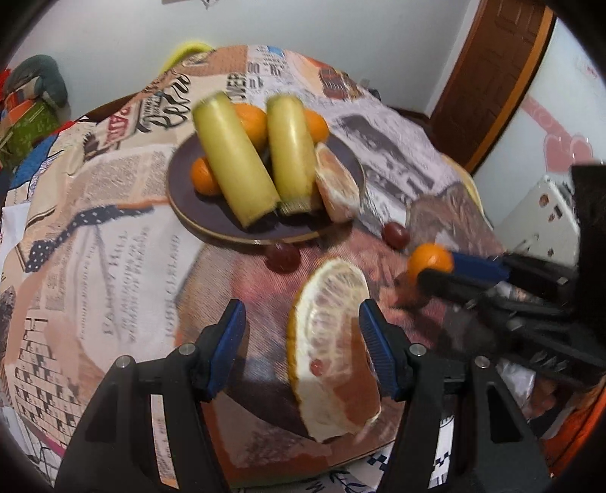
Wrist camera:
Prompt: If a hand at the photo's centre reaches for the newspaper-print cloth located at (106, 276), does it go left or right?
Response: left

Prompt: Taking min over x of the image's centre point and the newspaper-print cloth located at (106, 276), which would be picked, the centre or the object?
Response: the object

